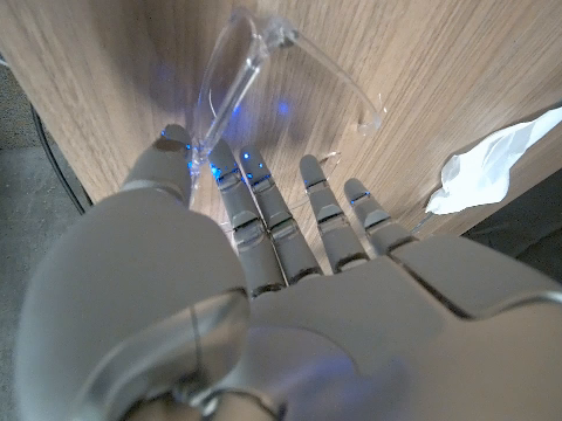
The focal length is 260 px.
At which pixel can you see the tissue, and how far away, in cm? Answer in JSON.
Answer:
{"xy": [501, 158], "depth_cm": 32.0}

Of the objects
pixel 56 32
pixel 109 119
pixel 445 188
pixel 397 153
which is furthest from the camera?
pixel 445 188

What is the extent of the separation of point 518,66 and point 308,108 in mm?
187

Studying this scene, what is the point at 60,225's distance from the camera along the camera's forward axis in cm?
91.6

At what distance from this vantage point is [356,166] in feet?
0.870

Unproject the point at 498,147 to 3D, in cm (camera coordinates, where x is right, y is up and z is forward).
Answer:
(25.0, 6.6, 31.2)

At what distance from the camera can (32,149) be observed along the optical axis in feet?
3.384

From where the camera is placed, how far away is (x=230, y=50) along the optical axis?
13.7 cm

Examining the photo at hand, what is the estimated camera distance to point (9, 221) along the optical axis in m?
0.887

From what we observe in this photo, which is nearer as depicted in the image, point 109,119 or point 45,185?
point 109,119

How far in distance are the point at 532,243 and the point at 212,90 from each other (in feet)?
2.376

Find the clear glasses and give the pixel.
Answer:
[256, 82]

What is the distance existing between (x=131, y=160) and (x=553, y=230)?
2.426 ft

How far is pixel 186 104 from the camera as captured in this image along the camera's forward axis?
5.99 inches

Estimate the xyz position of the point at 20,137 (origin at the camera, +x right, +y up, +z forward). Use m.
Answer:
(-1.020, 0.262, 0.991)

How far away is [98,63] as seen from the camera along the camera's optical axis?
12.1cm

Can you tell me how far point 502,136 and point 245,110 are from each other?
303mm

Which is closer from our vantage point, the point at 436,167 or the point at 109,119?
the point at 109,119

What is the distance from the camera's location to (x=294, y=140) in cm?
20.6
